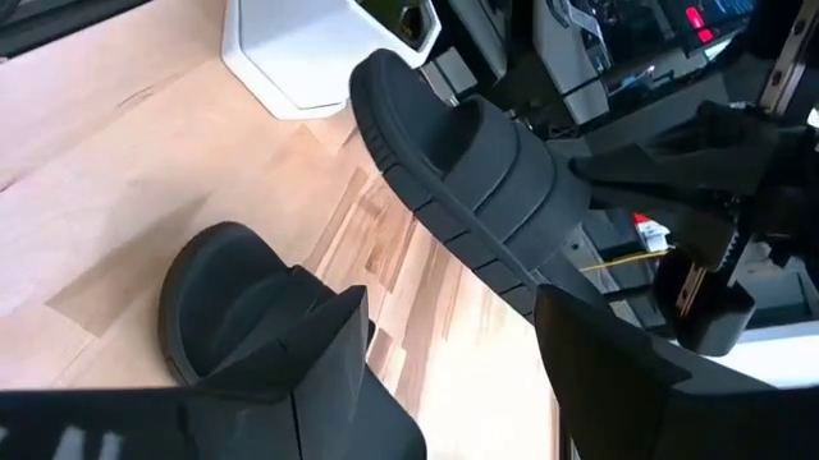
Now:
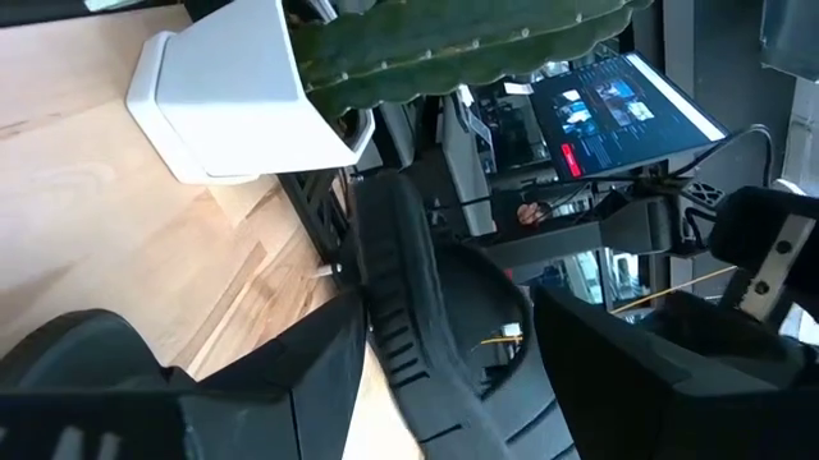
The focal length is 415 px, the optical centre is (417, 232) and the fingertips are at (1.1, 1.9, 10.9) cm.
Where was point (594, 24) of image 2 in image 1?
out of view
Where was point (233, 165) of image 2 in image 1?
[317, 93]
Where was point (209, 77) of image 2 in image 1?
[276, 12]
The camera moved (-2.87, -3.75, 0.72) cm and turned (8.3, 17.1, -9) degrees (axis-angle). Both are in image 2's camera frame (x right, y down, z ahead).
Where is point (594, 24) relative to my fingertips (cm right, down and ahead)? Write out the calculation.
In image 1: out of view, so can't triangulate
Depth ≈ 26.1 cm
Right of the camera ≈ 11.2 cm
Down from the camera ≈ -13.3 cm
From the fingertips = (right, down, depth) − fingertips = (11.2, -13.3, 26.1) − (1.1, 1.9, 10.9) = (10.1, -15.2, 15.2) cm
Between the fingers? no
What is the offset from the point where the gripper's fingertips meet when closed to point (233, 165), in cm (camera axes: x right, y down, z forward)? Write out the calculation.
In image 1: (317, 93)
Lens distortion: small
With the camera's turn undone = (317, 93) rotated by (-8.3, -17.1, 9) degrees = (201, 120)
Disparity in y = 120 − 165 = -45 px
Pixels from centre = 120 − 232 = -112 px
Depth = (focal length × move down − pixels from centre × move ahead) / disparity = (415 × (-3.75) − (-112) × 0.72) / (-45) = (-1556.25 − (-80.64)) / (-45) = -1475.61 / (-45) = 32.8 cm
Right of the camera = (x − centre x) × depth / focal length = (233 − 417) × 32.8 / 415 = -14.5 cm
Down from the camera = (y − centre y) × depth / focal length = (165 − 232) × 32.8 / 415 = -5.3 cm
From the fingertips = (right, down, depth) − fingertips = (-14.5, -5.3, 32.8) − (1.1, 1.9, 10.9) = (-15.6, -7.2, 21.9) cm
Between the fingers? no
